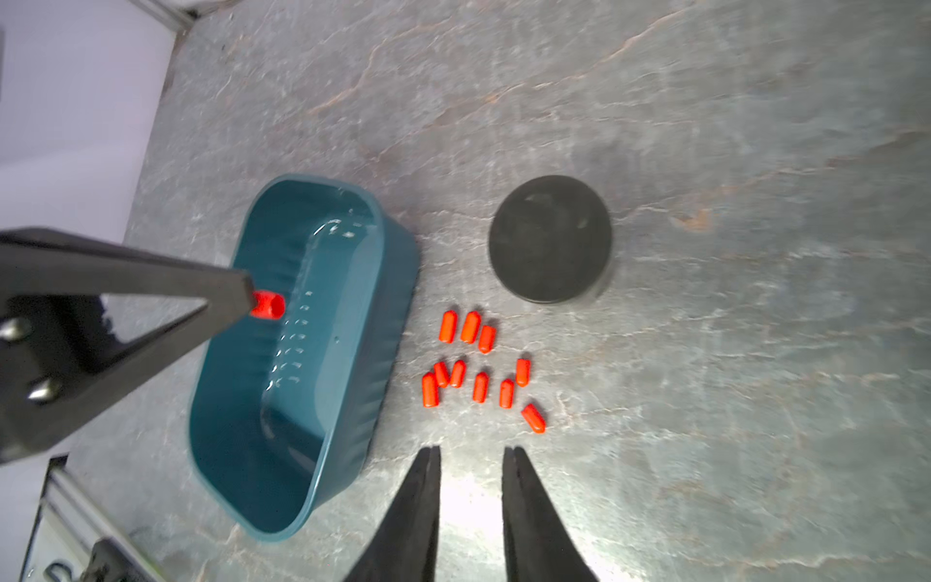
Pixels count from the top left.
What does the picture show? A robot gripper's view of a grey marbled surface with a teal bin, a dark round container and scattered small red-orange capsule-shaped pieces, while another dark gripper arm holds a red piece over the bin.
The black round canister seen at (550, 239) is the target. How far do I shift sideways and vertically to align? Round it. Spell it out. four centimetres right and three centimetres up
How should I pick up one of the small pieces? Pinch it gently across its sides.
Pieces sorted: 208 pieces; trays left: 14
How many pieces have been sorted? 208 pieces
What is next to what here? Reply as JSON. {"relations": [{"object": "small red-orange pieces", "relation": "next to", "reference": "teal bin"}, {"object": "dark round container", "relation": "on", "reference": "grey marbled surface"}]}
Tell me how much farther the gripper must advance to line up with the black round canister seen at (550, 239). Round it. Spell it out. eleven centimetres
